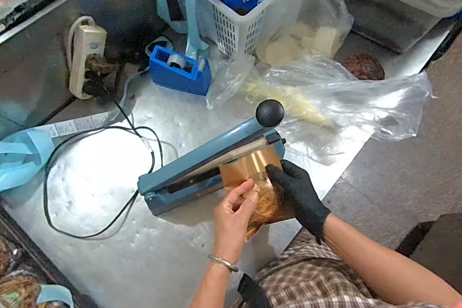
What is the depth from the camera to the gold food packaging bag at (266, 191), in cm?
44.5
